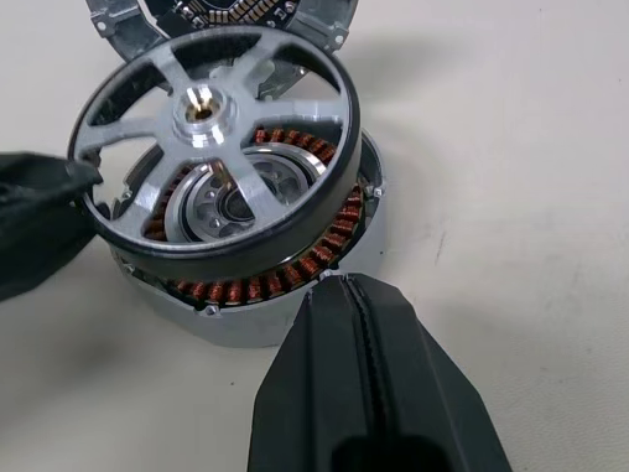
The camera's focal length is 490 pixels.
Checking pixel (426,369) against pixel (284,288), the one with less depth is pixel (426,369).
Between pixel (269,166) and pixel (74,182), the more distant from the lens is pixel (269,166).
In the comparison between pixel (625,248) and pixel (628,428), the closer to the camera is pixel (628,428).
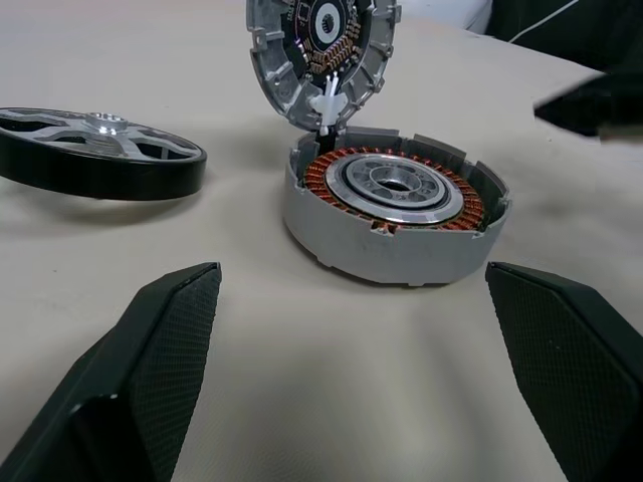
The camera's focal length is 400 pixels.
Checking pixel (433,416) against pixel (212,228), the one with less depth is pixel (433,416).
Between pixel (82,328) and pixel (426,291), the more distant from the lens is pixel (426,291).
In the comparison between pixel (276,314) and pixel (134,131), the closer to the camera is pixel (276,314).
